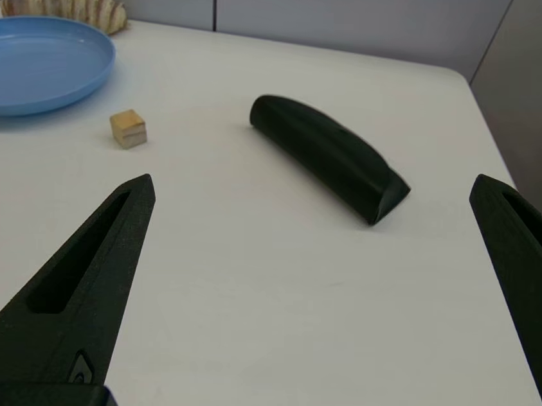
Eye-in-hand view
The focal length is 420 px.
Now determine: the point at (x=53, y=212) or the point at (x=150, y=354), which is farther from the camera? -> the point at (x=53, y=212)
What's the z-distance of the point at (x=401, y=137) from the camera? No need to be exact. -> 490 mm
Find which of the point at (x=314, y=333) and the point at (x=181, y=155) lies farther from the camera. -> the point at (x=181, y=155)
Could you estimate how far the point at (x=0, y=11) is from the camera? No need to be exact. -> 555 mm
how far away is the point at (x=406, y=124) from the camera in this shot
No need to be exact. -> 509 mm
